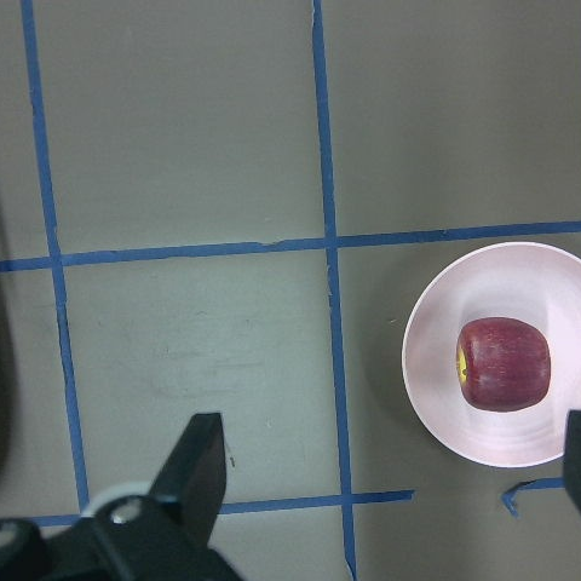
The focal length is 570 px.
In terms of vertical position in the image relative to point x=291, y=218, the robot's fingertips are further down.
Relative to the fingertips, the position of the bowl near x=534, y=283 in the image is higher.
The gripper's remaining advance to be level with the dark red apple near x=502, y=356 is 266 millimeters.
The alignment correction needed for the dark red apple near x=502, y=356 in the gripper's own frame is 97 millimeters to the right and 69 millimeters down.
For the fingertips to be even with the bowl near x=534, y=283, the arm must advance 343 millimeters.
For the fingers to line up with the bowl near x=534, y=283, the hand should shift 140 millimeters to the right.
